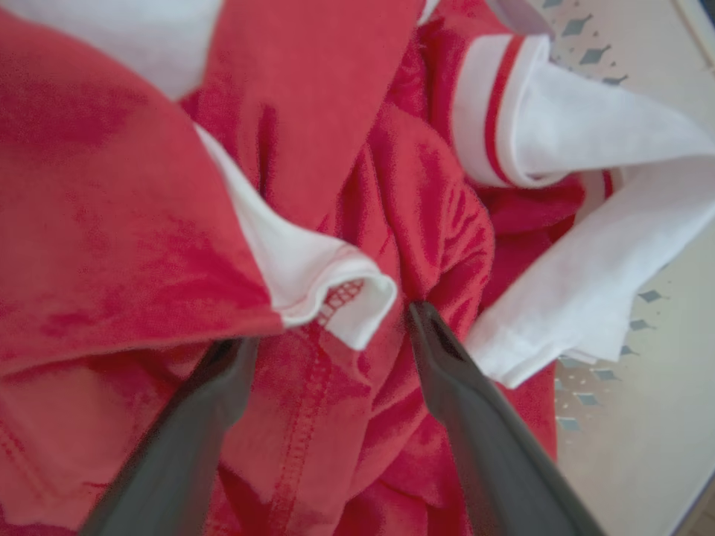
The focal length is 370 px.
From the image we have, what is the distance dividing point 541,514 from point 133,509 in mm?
63

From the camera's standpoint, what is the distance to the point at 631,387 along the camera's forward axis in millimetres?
131

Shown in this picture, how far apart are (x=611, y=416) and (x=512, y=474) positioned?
0.097 metres

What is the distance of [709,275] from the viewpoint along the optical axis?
0.431 ft

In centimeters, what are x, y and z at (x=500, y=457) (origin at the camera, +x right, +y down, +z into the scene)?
(2.5, 3.3, 6.3)

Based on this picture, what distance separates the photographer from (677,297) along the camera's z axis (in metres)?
0.137

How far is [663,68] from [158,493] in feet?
0.611

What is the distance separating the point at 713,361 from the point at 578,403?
44mm

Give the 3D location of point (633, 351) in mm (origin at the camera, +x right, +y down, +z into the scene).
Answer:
(102, 31, 138)

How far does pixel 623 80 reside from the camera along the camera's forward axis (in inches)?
5.47

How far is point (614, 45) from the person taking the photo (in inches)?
5.29

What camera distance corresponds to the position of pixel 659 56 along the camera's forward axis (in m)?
0.127

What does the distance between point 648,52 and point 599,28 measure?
0.019 m

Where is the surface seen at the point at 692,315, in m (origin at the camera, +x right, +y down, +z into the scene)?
(0.117, 0.017, 0.131)

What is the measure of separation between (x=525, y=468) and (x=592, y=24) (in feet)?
0.500

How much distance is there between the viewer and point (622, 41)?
0.132 meters

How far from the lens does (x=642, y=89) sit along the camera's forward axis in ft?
0.446

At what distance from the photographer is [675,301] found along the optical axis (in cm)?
13.7
